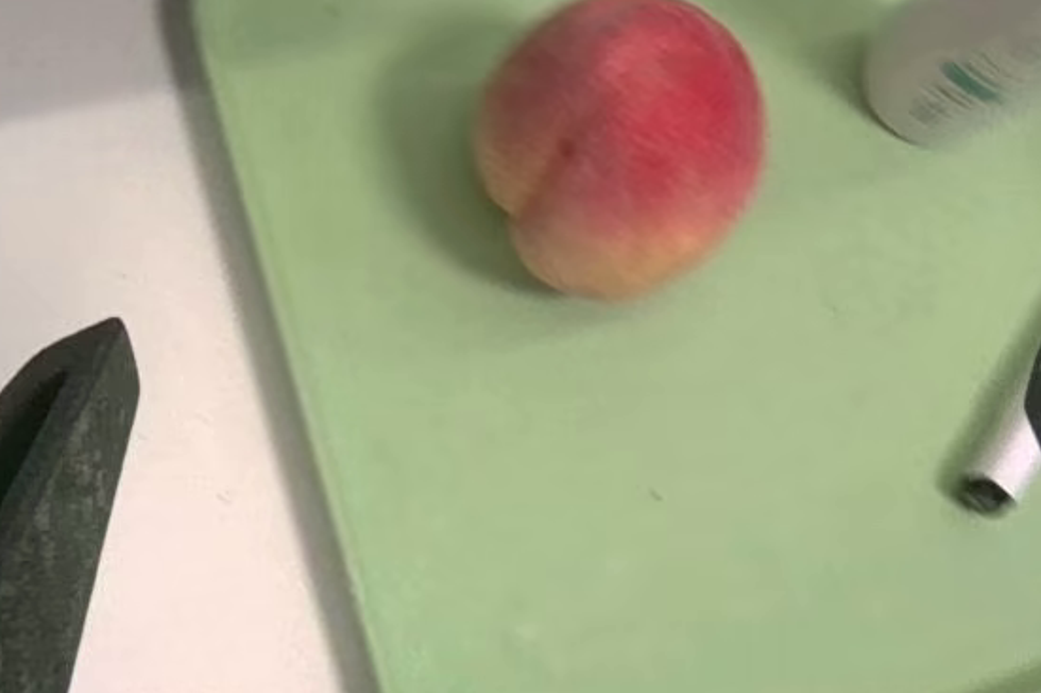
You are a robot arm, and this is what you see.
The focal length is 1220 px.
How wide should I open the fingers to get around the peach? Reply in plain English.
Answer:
The real width of the peach is roughly 0.068 m.
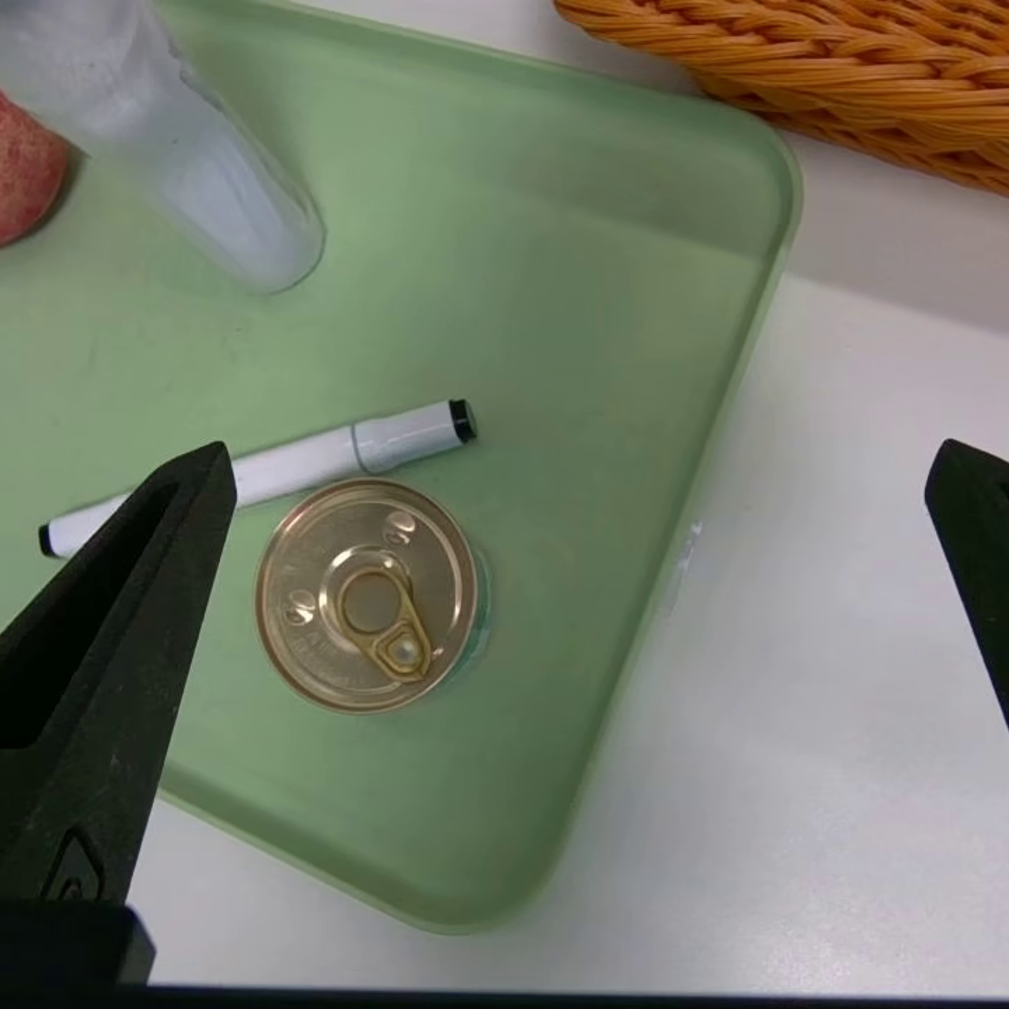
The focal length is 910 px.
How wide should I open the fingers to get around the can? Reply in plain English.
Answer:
The real width of the can is roughly 0.067 m.
